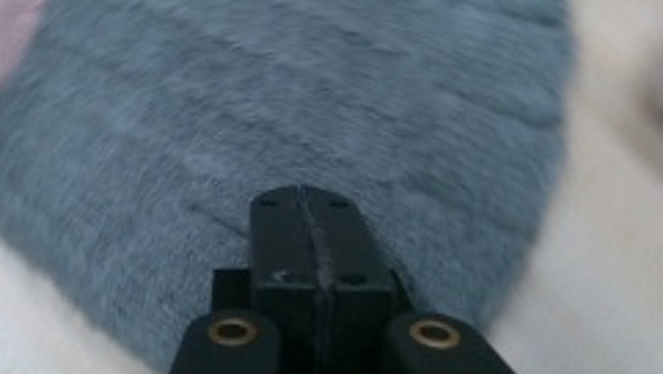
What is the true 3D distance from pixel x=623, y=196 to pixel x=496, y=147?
About 0.025 m
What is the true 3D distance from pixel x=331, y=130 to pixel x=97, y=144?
About 0.041 m
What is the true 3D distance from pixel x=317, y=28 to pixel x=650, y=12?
About 0.072 m
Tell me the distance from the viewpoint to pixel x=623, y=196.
About 0.125 m
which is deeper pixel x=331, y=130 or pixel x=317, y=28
Pixel x=317, y=28
